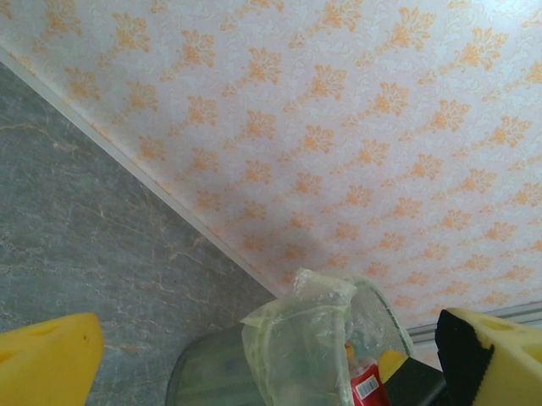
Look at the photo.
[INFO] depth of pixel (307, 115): 513 millimeters
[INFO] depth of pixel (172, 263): 565 millimeters
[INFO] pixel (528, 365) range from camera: 61 millimeters
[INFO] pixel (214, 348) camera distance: 476 millimeters
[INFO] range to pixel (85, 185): 491 millimeters
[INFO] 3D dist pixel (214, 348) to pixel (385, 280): 451 millimeters
